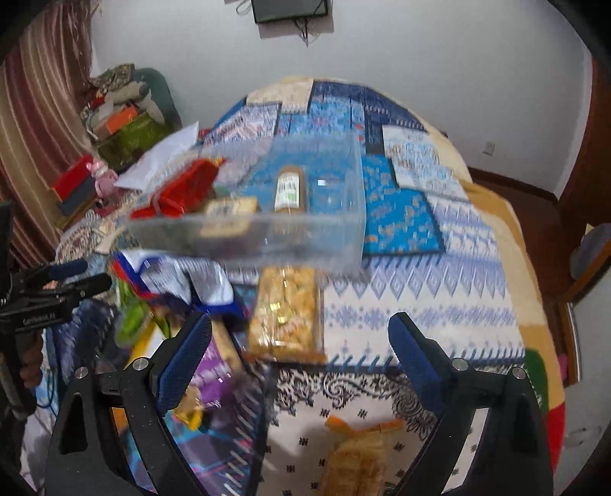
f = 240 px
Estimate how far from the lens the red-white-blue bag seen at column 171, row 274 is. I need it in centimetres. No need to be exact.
15 centimetres

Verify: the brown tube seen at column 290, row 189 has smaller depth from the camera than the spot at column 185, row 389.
no

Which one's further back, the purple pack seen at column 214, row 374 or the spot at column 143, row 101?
the spot at column 143, row 101

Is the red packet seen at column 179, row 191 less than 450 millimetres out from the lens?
yes

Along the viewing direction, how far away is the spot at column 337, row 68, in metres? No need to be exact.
1.00 metres

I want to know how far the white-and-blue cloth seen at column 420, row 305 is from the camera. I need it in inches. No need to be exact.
7 inches

